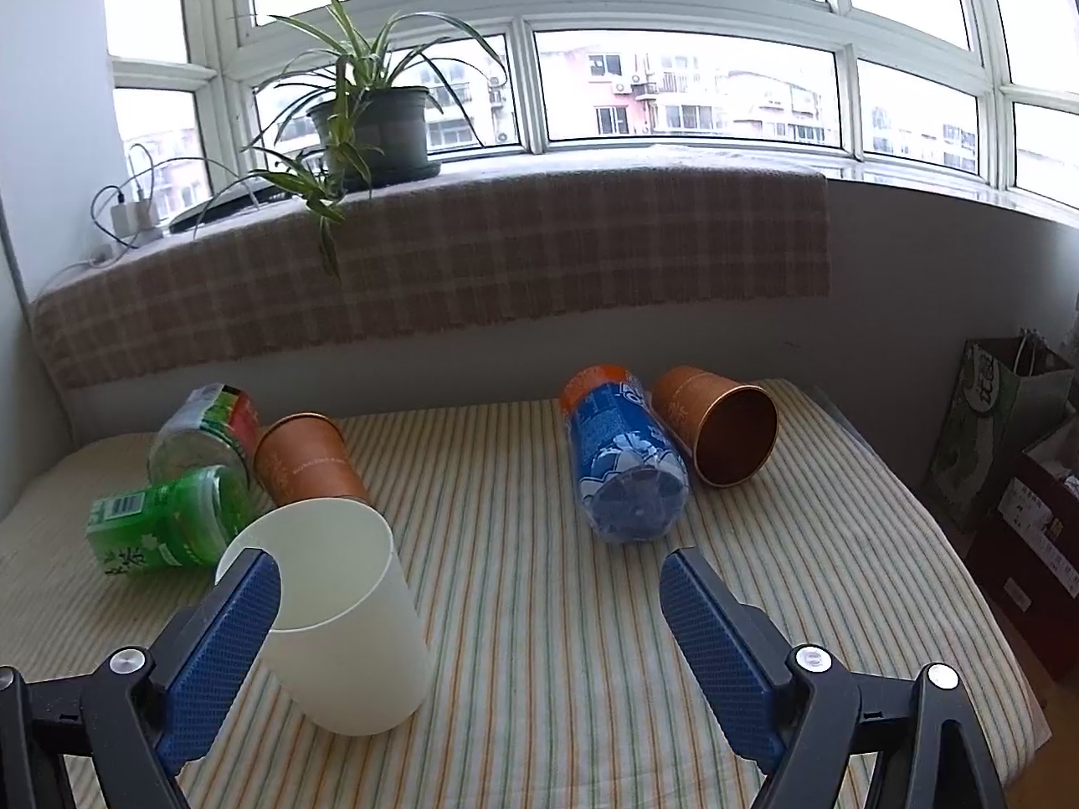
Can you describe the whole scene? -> Several cups and plastic containers, most of them lying on their sides, are spread over a striped cloth, with gripper fingers in the foreground. Behind them, a leafy potted plant sits on a windowsill draped with a checked cloth, and buildings can be seen through the windows. A paper bag and a dark red box are off to the right.
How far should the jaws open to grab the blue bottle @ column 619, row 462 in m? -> ~0.059 m.
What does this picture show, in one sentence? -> A gripper with two blue-padded fingers is held over a striped cloth with cups and plastic containers on it, near a row of windows.
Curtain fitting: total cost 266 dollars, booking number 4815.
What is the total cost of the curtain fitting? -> The total cost is 266 dollars.
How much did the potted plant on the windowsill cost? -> The photo can't tell us what the plant cost.
